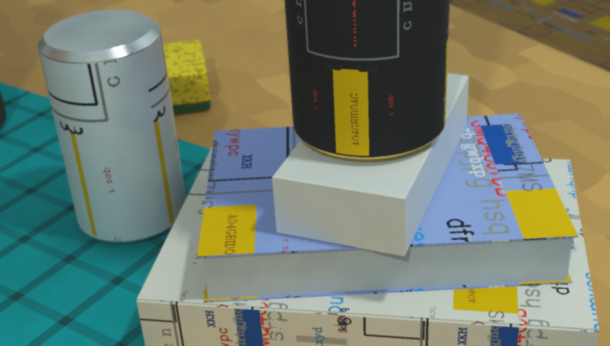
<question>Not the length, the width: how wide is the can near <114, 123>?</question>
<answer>6.4 centimeters.</answer>
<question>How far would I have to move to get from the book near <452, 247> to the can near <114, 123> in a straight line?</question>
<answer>19.1 centimeters.</answer>
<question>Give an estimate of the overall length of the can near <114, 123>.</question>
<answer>13.3 centimeters.</answer>
